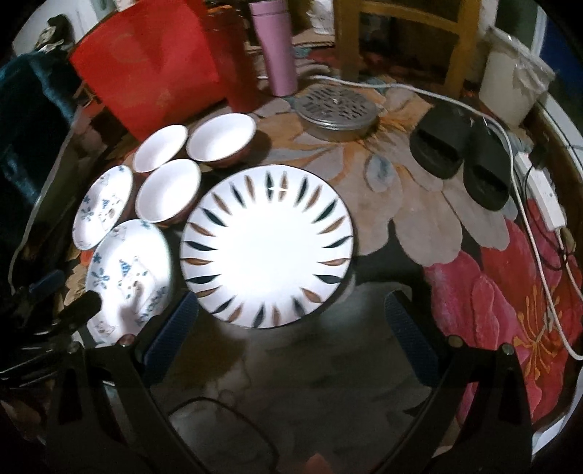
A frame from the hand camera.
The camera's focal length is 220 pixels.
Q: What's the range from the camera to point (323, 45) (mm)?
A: 539 mm
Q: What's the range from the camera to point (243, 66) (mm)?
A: 315 mm
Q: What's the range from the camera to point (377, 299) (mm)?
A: 227 mm
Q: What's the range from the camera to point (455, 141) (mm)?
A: 255 mm
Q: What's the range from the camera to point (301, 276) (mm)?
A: 245 mm
